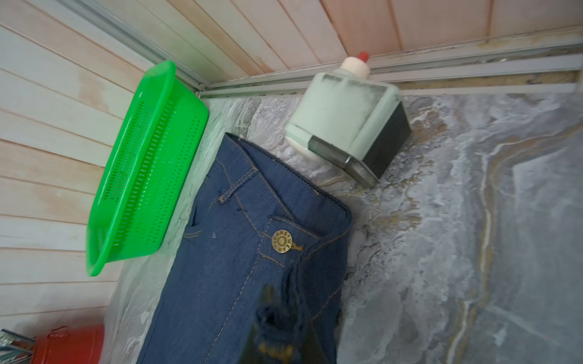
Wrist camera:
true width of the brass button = 23mm
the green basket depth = 343mm
